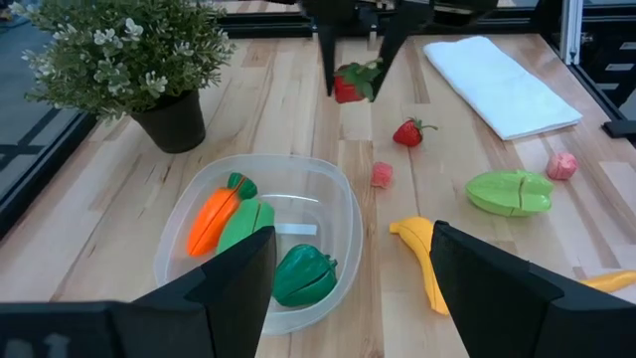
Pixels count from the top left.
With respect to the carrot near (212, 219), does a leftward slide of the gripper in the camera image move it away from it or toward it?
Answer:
Toward it
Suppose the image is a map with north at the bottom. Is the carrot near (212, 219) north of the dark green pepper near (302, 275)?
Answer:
No
